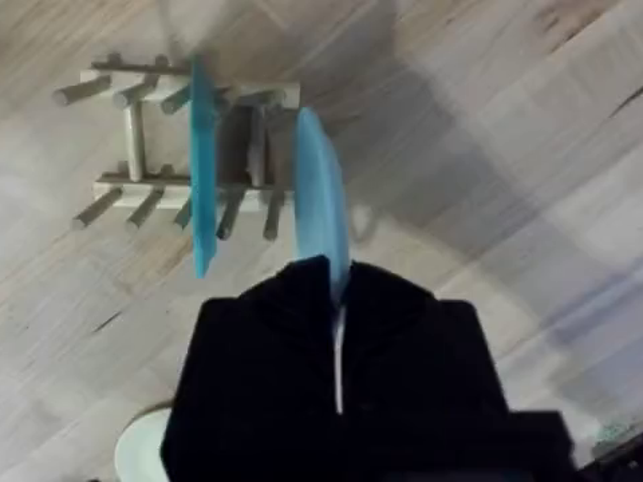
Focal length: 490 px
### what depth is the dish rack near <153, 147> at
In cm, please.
31.4 cm

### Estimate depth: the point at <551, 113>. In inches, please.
12.4 in

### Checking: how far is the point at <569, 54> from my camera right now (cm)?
30.2 cm

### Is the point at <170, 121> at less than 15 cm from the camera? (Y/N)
N

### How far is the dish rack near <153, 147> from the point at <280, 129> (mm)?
82 mm

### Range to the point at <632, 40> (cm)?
30.0 cm

